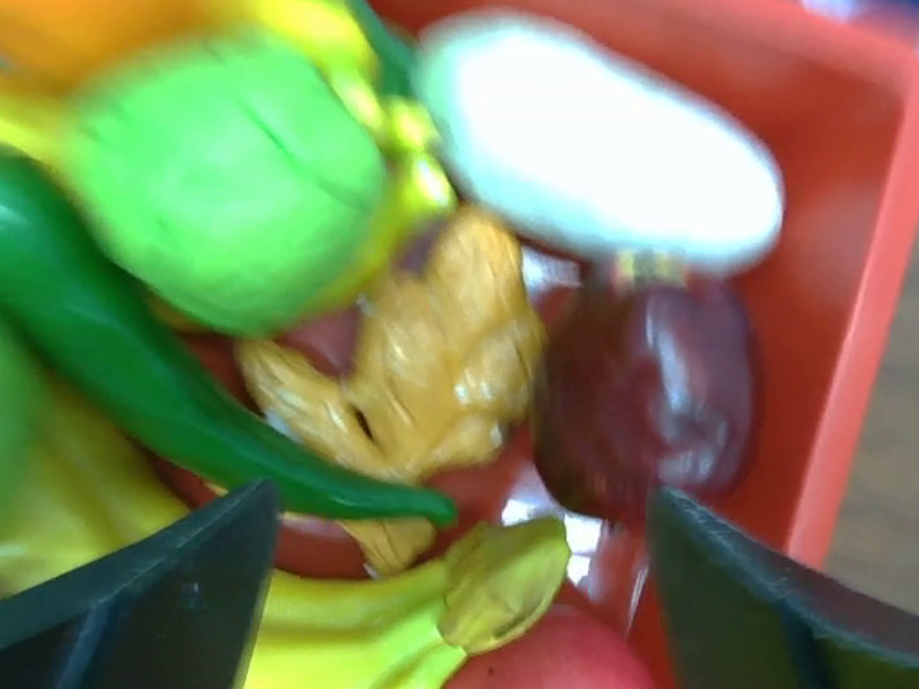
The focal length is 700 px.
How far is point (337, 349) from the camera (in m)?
0.241
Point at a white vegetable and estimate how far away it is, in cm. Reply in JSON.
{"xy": [601, 159], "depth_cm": 20.6}
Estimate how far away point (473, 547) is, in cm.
21.4
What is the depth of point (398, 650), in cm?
20.0
